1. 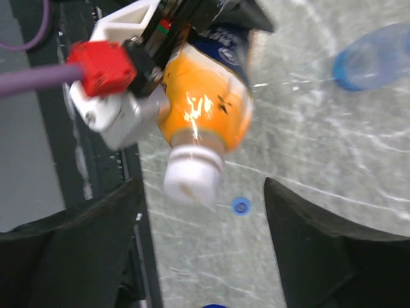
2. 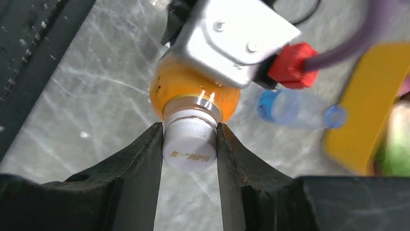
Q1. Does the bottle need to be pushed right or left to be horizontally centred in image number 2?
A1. left

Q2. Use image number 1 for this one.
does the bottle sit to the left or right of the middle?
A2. right

